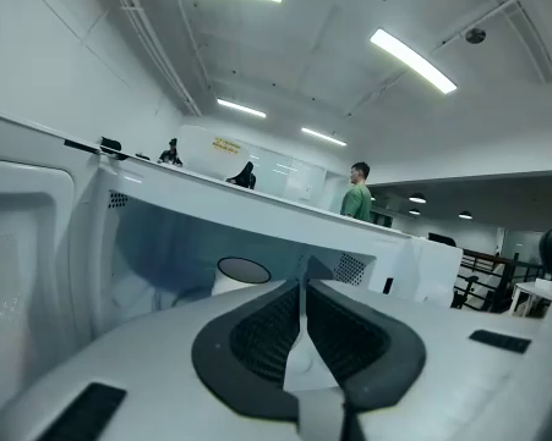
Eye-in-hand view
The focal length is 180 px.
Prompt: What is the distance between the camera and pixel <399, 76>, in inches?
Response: 81

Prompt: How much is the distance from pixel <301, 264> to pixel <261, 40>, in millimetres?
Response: 3992

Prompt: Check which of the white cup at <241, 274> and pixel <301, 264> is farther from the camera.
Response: pixel <301, 264>

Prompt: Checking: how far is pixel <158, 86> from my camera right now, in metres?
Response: 3.05

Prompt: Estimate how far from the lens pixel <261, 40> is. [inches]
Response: 98

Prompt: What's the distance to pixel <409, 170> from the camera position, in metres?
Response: 3.17

